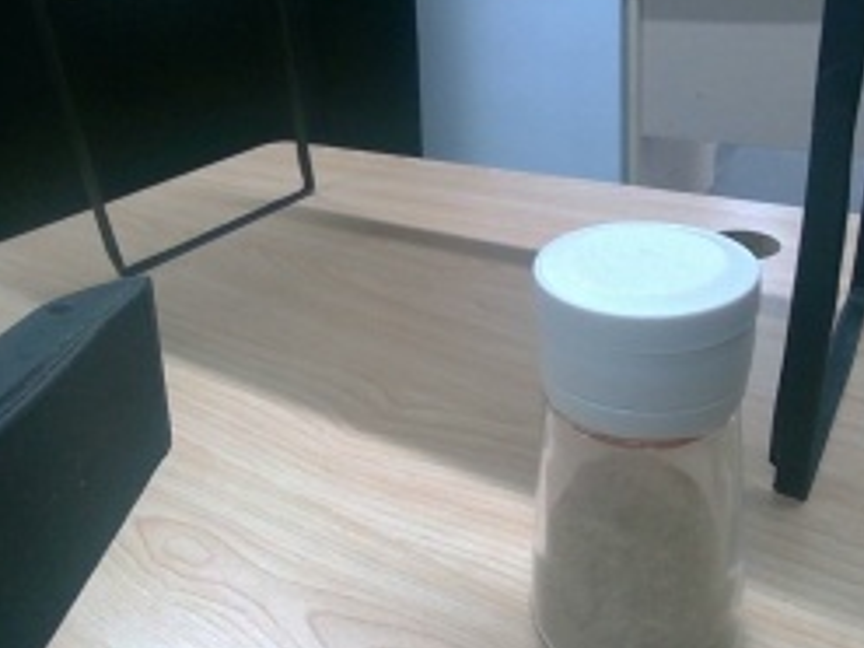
Does the white cap measure wider than 2.6 cm across? Write 1 for yes and 0 for no.
1
